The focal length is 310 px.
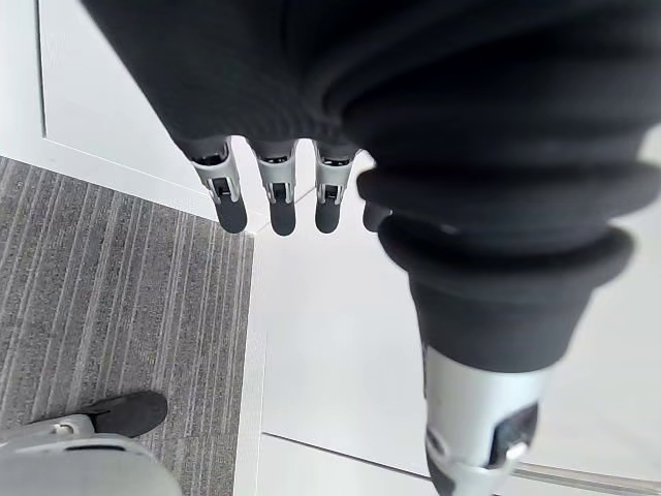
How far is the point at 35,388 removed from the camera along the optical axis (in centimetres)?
45.5

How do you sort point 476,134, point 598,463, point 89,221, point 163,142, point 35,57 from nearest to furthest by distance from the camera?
point 476,134 < point 598,463 < point 35,57 < point 163,142 < point 89,221

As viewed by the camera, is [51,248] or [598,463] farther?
[51,248]

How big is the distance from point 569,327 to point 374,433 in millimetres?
361

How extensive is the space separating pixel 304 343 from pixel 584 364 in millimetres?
400

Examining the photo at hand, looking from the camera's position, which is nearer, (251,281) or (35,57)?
(35,57)

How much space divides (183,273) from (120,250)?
4.36 inches

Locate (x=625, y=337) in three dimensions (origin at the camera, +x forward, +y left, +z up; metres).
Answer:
(0.200, -0.184, -0.053)

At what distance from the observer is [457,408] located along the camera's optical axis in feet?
0.229

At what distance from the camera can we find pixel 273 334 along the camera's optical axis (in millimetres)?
640

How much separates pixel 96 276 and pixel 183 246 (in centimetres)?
14.9

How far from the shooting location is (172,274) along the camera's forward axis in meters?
0.606

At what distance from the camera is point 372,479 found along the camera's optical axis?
0.357 metres

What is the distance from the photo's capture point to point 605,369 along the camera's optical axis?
205 mm

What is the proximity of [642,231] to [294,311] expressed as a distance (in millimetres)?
491

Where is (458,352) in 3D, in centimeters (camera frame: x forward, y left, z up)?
(6.6, -2.5, -2.1)

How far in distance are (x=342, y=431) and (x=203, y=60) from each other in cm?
44.6

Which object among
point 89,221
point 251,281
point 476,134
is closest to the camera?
point 476,134

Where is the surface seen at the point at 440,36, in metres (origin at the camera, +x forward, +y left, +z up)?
(0.044, -0.014, 0.031)

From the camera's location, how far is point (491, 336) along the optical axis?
0.203ft

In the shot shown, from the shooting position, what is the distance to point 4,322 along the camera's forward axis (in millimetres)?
452

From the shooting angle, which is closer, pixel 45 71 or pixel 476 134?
pixel 476 134

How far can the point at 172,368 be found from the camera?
22.45 inches
